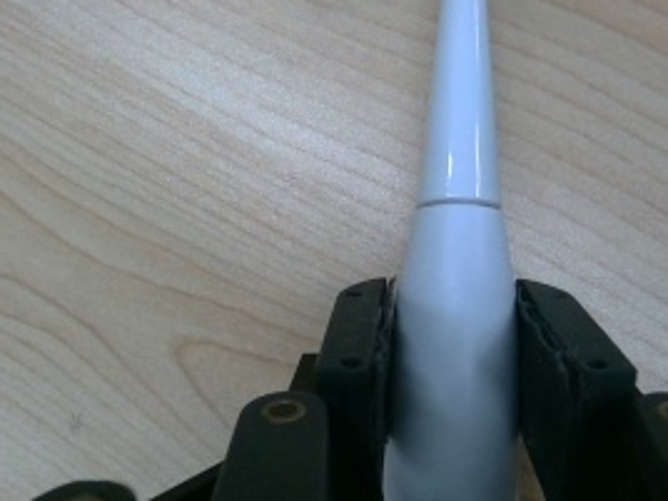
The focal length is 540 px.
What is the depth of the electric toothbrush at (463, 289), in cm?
8.8
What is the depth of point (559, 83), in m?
0.114
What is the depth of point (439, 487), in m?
0.080
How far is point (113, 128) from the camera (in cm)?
11.6
